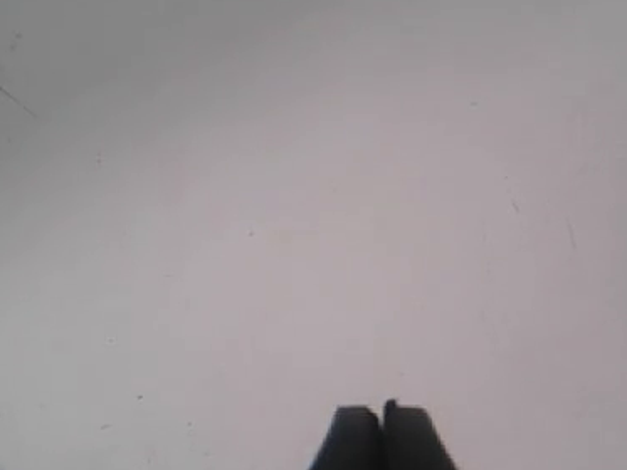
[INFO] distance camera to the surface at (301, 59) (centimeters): 50.0
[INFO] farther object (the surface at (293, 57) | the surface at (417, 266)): surface at (293, 57)
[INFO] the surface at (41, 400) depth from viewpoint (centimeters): 41.3
